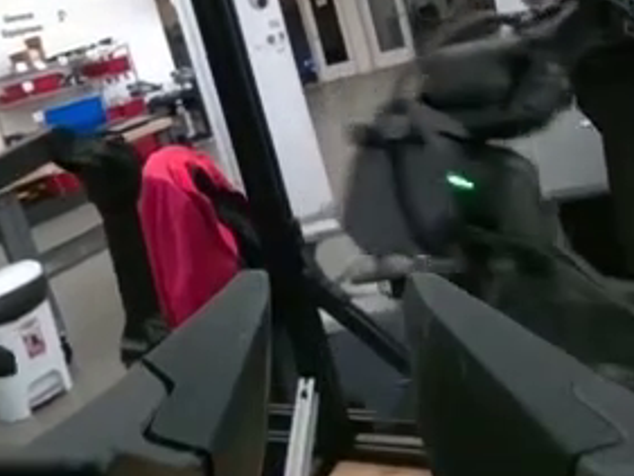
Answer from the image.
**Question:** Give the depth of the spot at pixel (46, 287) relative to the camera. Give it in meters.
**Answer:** Roughly 3.165 meters from the viewpoint.

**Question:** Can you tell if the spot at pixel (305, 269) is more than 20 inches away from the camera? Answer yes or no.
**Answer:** yes

